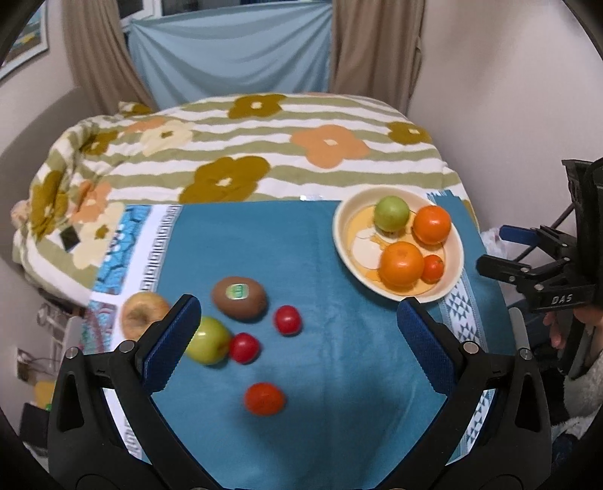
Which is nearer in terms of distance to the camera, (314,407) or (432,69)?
(314,407)

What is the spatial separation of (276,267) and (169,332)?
8.96 inches

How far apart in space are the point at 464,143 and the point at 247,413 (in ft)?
3.844

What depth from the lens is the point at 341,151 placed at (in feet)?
2.562

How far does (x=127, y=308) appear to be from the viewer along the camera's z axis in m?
0.187

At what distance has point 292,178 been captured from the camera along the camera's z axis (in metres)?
0.687

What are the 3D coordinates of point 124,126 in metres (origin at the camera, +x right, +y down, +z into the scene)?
(-0.934, -0.555, 0.880)

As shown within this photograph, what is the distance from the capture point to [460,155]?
85.3 cm

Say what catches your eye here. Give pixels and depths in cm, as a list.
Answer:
- blue cloth [320,256]: 31.0 cm
- kiwi [239,303]: 23.2 cm
- green apple [209,341]: 19.5 cm
- yellowish apple [141,315]: 19.1 cm
- small mandarin [264,398]: 17.4 cm
- cream bowl [341,234]: 30.6 cm

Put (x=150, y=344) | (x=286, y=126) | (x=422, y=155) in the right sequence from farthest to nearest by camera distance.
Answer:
(x=286, y=126) → (x=422, y=155) → (x=150, y=344)

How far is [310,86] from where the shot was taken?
4.342 feet

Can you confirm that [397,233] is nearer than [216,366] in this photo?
No

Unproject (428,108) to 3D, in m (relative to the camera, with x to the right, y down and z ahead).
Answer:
(0.714, -0.678, 1.018)

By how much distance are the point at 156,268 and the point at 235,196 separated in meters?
0.373

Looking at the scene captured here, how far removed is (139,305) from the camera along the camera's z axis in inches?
7.69

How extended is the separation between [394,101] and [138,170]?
1479 millimetres

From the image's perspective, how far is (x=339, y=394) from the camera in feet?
0.660

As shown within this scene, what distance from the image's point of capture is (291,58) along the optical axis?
1153 millimetres
